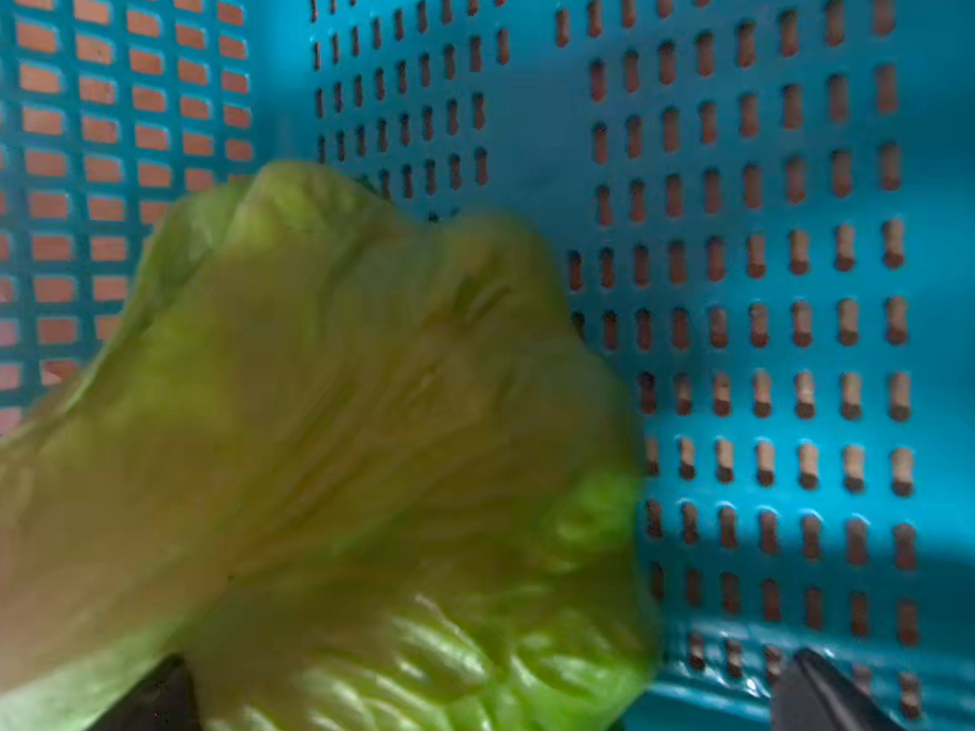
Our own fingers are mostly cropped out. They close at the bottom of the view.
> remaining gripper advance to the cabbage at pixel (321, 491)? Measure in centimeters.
roughly 2.8 centimeters
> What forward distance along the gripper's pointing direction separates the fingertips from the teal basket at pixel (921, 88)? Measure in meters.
roughly 0.078 meters
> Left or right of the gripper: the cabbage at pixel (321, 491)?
left
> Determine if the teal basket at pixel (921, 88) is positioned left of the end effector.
no
